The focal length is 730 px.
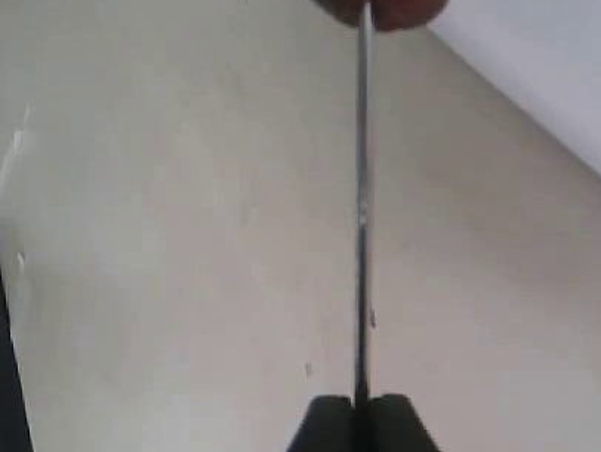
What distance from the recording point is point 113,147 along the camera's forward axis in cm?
38.6

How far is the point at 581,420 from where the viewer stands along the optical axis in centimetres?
16.2

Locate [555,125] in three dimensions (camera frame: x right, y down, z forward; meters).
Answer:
(0.065, -0.026, 0.183)

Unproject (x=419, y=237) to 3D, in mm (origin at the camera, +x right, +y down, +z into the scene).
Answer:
(35, 3, 212)

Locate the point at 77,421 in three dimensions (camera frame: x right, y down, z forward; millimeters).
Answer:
(-104, 92, 350)

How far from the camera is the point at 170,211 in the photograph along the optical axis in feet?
1.07

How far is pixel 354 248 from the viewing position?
0.23 meters

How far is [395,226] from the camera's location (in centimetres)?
22.0

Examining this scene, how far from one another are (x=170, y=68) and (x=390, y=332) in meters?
0.20

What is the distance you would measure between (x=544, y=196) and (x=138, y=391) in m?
0.20

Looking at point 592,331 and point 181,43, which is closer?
point 592,331

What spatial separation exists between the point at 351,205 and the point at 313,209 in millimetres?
19

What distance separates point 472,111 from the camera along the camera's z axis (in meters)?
0.20

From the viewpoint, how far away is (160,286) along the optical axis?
1.050ft

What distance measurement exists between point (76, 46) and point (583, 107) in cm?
35.4

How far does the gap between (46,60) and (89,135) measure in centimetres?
10.8

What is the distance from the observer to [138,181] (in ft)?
1.17

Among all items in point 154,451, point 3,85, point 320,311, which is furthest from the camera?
point 3,85

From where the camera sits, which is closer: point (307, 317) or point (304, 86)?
point (307, 317)

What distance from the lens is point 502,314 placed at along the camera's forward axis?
0.18m

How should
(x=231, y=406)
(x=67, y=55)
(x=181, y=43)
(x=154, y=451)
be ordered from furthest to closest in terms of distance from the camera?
1. (x=67, y=55)
2. (x=181, y=43)
3. (x=154, y=451)
4. (x=231, y=406)

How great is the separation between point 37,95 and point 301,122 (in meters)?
0.28

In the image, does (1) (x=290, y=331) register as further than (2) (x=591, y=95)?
Yes
